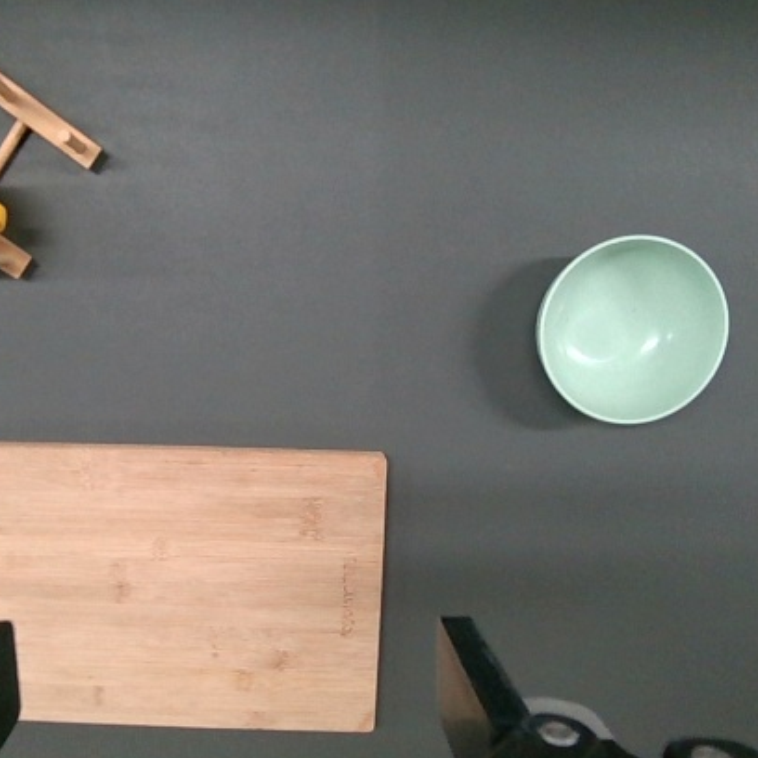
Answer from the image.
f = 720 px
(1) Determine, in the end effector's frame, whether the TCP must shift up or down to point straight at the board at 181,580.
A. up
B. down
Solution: B
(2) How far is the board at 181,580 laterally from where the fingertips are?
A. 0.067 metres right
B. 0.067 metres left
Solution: B
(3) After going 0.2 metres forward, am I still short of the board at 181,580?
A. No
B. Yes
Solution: B
